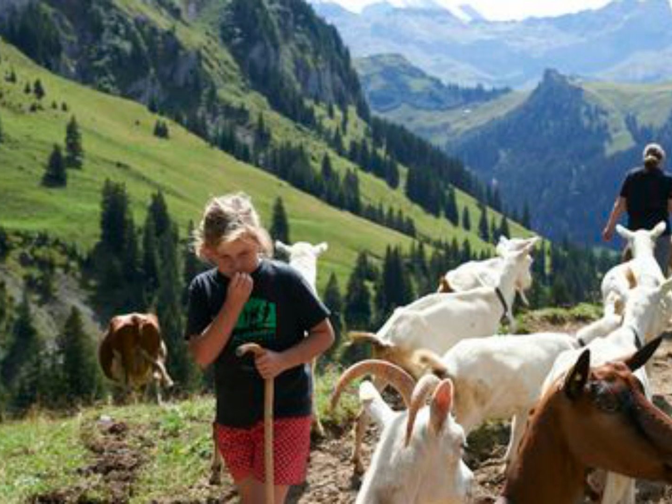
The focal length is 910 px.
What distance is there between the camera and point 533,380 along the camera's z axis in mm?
11169

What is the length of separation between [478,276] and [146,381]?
8636 millimetres

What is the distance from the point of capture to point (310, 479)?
1186 centimetres

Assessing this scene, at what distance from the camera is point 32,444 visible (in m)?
14.6

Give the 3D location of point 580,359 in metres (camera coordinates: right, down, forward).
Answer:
(1.64, 0.72, 6.00)

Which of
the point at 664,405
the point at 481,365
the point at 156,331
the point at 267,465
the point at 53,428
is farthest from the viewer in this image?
the point at 156,331

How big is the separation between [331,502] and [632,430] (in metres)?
5.95

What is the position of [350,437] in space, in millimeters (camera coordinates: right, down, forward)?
(212, 2655, 13011)

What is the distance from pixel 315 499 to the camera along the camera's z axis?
11327 mm

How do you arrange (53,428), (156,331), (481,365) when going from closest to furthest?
(481,365)
(53,428)
(156,331)

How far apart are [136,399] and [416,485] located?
1428 cm

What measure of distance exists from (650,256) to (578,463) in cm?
971

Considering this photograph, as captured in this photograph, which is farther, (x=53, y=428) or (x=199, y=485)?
(x=53, y=428)

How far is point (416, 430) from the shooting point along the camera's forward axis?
7.00 meters

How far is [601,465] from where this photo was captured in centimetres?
614

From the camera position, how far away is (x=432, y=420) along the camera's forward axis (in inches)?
268

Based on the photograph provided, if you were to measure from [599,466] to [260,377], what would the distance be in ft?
8.25

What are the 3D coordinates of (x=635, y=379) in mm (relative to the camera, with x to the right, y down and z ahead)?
(2048, 874, 6123)

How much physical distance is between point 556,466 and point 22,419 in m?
15.7

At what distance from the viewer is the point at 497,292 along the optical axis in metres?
14.8

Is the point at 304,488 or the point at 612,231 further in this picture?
the point at 612,231

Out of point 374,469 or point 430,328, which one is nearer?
point 374,469

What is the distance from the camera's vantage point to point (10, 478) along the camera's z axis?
1296 centimetres
